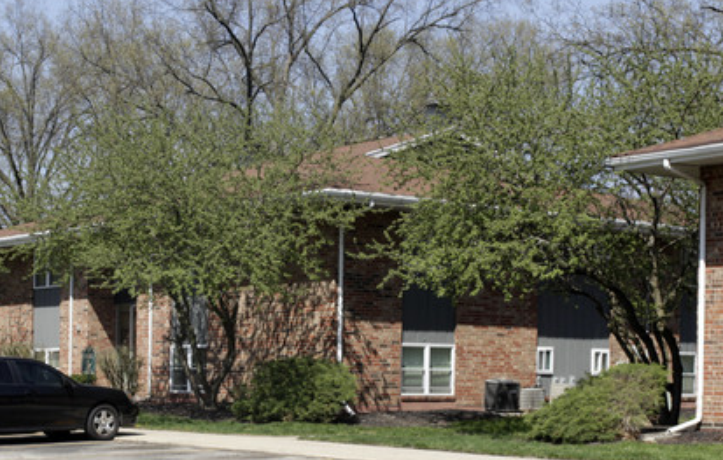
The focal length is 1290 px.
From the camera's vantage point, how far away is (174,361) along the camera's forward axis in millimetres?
32030

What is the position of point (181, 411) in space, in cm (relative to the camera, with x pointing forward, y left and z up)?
(2891, 404, -408)

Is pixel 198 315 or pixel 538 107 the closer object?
pixel 538 107

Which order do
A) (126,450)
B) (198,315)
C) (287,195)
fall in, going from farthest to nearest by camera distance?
(198,315) > (287,195) > (126,450)

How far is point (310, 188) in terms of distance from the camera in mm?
26113

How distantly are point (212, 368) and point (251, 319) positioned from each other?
1.96 metres

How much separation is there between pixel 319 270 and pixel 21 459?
9132 mm

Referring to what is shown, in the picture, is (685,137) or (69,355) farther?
(69,355)

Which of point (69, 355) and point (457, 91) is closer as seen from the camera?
point (457, 91)

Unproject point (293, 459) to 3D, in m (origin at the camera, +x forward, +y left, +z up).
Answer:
(18.43, 0.97, -3.27)

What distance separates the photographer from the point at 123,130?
2676 cm

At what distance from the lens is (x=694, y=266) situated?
24.1m

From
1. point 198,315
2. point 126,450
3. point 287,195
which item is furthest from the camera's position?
point 198,315

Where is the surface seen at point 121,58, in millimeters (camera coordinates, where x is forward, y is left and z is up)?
(50448, 9381, 6711)

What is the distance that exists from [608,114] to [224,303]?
9.63 metres

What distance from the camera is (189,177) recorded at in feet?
83.7

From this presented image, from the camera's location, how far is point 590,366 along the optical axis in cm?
3202

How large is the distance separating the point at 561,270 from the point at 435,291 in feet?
20.9

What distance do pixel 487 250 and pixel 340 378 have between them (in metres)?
5.27

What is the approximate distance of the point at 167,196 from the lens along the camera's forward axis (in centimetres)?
2501

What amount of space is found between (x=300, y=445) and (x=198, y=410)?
8.56 metres

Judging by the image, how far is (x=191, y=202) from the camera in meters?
24.9

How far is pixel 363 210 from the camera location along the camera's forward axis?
84.2 feet
